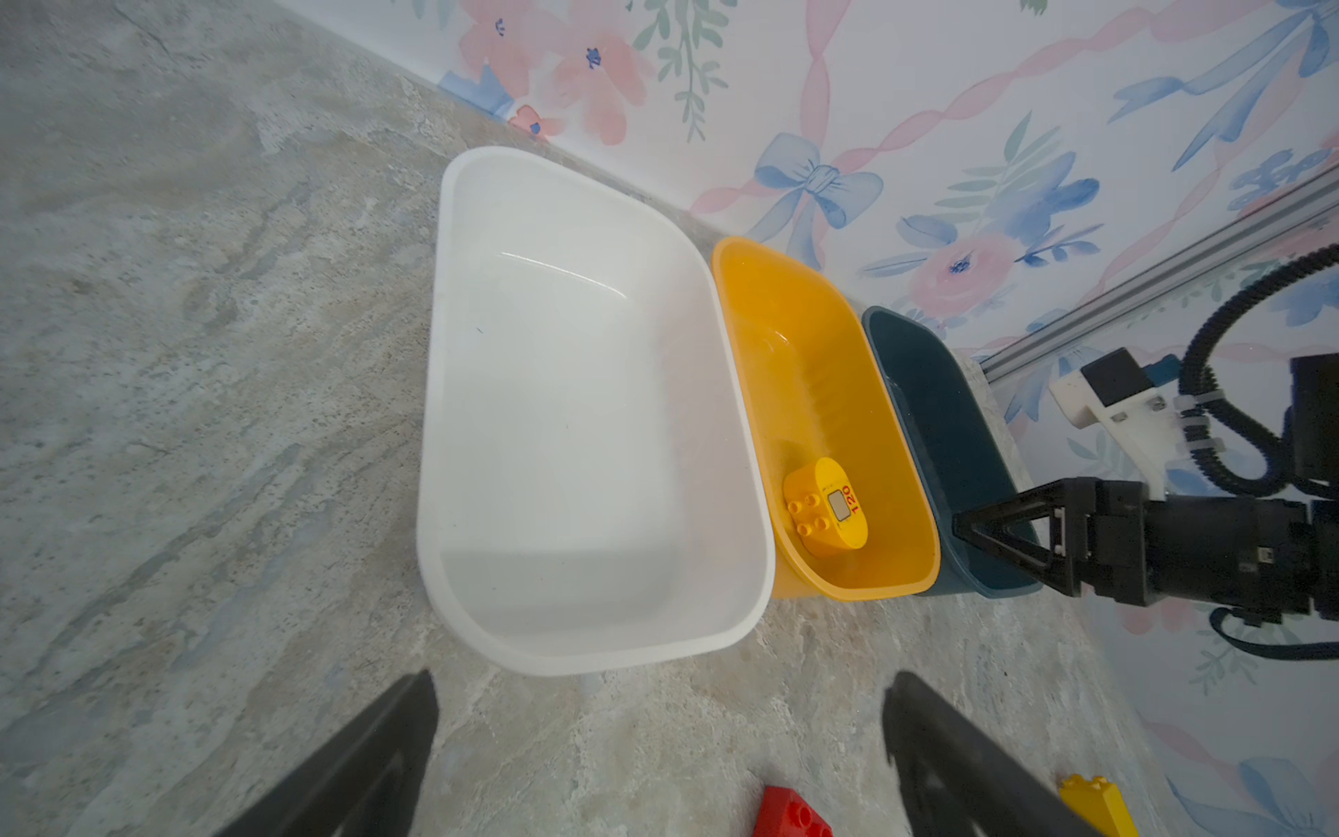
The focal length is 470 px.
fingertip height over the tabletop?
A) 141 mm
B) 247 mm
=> A)
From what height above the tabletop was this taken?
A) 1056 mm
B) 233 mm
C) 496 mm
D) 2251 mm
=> B)
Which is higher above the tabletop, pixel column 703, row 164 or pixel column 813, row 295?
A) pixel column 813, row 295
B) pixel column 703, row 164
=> A)
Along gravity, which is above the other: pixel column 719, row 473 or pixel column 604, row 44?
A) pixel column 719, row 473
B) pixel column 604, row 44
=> B)
